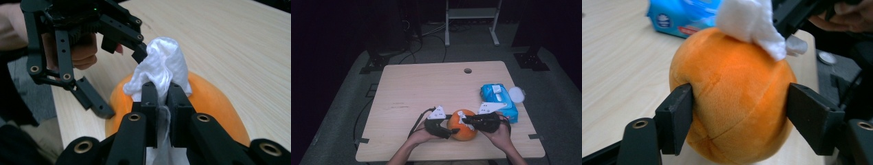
Please tell me the depth of the white wipe at (161, 65) as seen from the camera. I need it in cm. Answer in a sentence.
Answer: The camera sees the white wipe at (161, 65) at a depth of 11 cm.
Ranking the spot at (273, 66) and the spot at (94, 47) by distance from the camera, which comes out farther? Answer in a sentence.
Answer: From the camera's viewpoint, the farther of the spot at (273, 66) and the spot at (94, 47) is the spot at (273, 66).
how far past the spot at (29, 7) is the spot at (20, 137), depth-wise
I need it in cm. Answer in a sentence.
Answer: Taking the spot at (29, 7) as the reference, the spot at (20, 137) is farther away by 15 cm.
the spot at (225, 74) vs the spot at (174, 18), which is further away
Answer in a sentence.
Answer: Checking the spot at (225, 74) against the spot at (174, 18), the farther from the camera turns out to be the spot at (174, 18).
